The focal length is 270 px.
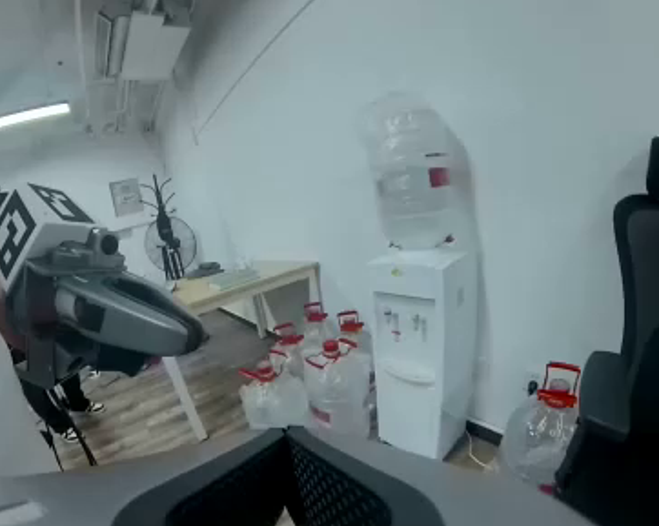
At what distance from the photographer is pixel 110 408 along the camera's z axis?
1.474m

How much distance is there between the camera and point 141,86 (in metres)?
2.704

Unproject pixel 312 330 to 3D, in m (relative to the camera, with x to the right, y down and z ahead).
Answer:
(-0.091, 0.367, 1.479)

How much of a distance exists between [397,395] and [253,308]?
1.657 meters

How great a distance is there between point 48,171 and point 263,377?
14.237 feet

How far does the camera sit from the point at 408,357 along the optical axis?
0.966 m

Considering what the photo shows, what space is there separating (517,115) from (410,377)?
0.920m

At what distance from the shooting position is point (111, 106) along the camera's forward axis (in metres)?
2.800

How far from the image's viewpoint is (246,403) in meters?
0.960

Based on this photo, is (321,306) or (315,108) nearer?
(315,108)

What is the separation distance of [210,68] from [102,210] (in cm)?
271.5

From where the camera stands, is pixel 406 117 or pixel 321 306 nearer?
pixel 406 117

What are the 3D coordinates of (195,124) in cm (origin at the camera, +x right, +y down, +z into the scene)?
(-133.4, -147.4, 255.9)

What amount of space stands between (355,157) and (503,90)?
670mm

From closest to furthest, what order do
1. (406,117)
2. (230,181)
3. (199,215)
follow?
1. (406,117)
2. (230,181)
3. (199,215)

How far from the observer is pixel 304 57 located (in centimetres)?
131.9

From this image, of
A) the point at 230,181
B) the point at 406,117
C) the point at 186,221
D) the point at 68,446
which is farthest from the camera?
the point at 186,221

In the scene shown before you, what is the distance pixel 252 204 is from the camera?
2088 millimetres

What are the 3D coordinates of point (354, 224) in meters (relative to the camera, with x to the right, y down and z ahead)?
(0.122, -0.189, 1.380)

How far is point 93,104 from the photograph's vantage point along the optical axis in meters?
2.480

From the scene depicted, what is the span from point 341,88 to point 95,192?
392.8cm

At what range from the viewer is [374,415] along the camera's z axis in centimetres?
120.0

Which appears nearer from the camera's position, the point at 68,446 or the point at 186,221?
the point at 68,446
